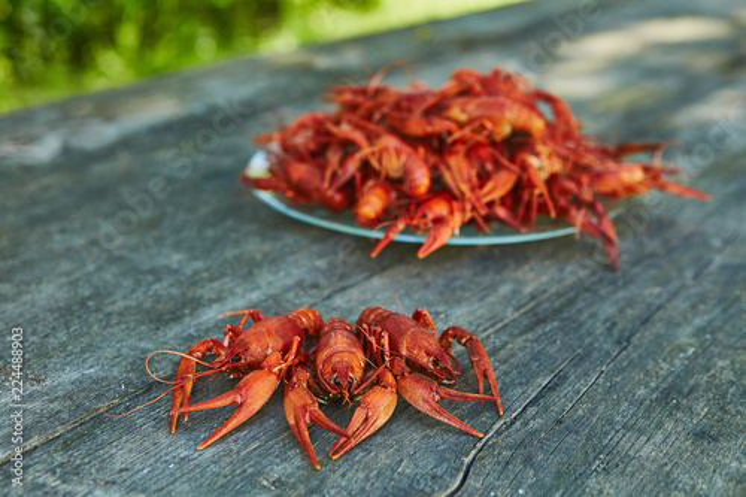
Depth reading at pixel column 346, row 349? 0.583 metres
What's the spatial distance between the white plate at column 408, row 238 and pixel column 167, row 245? 0.183 metres
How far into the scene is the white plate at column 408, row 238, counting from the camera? 0.701 metres
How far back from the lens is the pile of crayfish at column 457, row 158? 0.725 metres
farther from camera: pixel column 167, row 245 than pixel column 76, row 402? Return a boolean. True
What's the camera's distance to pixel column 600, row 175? 0.767 metres
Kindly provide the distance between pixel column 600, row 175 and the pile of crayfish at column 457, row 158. 0.117 metres
